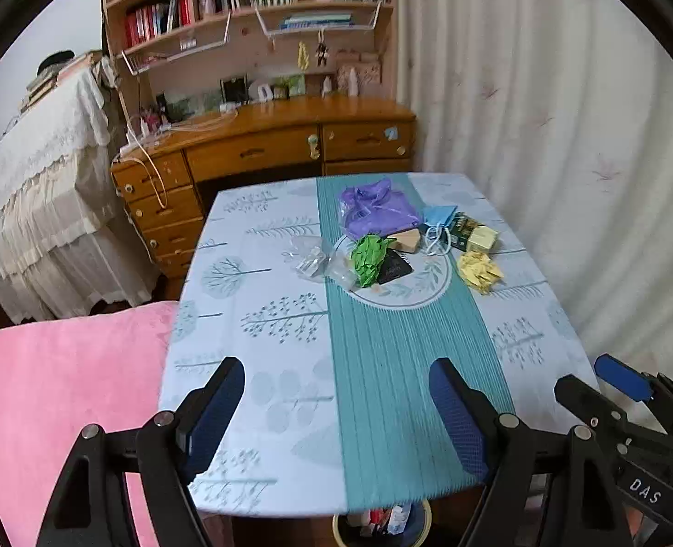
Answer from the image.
Operator: which of the spot at pixel column 428, row 103 and the spot at pixel column 374, row 461 does the camera see from farther away
Robot: Probably the spot at pixel column 428, row 103.
Operator: Camera-to-spot at pixel column 330, row 86 range? Roughly is fine.
Robot: The spot at pixel column 330, row 86 sits about 1142mm away.
Operator: Looking at this photo, what's the depth of the spot at pixel column 469, row 263? Roughly is fine.
Robot: Roughly 411mm from the viewpoint.
Operator: How far does the spot at pixel column 151, row 321 lie from the point of view of this shot? Roughly is fine.
Robot: 526mm from the camera.
